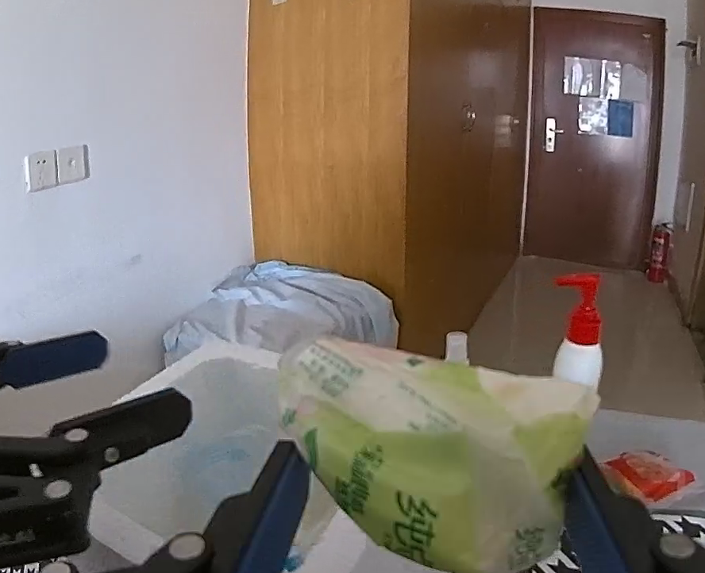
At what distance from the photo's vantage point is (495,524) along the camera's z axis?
0.262 ft

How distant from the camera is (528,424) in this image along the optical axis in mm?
89

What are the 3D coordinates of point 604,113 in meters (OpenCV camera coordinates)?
(1.819, -1.341, 3.116)

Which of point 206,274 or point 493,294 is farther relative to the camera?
point 493,294

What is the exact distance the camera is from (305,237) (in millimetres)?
1625

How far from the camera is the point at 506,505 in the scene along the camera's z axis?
0.264 feet

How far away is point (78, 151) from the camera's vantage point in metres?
1.039

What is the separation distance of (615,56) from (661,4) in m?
0.606

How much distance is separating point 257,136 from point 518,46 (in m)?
2.108

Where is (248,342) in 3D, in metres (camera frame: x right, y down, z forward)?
(-0.272, 0.142, 1.247)

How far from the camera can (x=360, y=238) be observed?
1531mm

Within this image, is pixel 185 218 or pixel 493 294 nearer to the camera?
pixel 185 218

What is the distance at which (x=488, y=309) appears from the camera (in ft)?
8.887

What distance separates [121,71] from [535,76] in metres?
3.119

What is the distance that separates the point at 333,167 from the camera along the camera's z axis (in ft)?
4.911

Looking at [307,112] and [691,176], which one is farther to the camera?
[691,176]

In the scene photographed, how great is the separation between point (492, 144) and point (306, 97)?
1.287m

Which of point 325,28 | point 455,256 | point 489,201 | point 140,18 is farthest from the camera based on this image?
point 489,201

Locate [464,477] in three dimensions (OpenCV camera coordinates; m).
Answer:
(0.020, 0.035, 0.084)

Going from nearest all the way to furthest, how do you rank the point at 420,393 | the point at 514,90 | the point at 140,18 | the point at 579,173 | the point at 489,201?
1. the point at 420,393
2. the point at 140,18
3. the point at 489,201
4. the point at 514,90
5. the point at 579,173

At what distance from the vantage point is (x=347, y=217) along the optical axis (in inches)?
60.22

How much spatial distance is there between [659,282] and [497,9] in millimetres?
2270

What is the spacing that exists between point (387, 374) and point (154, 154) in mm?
1348
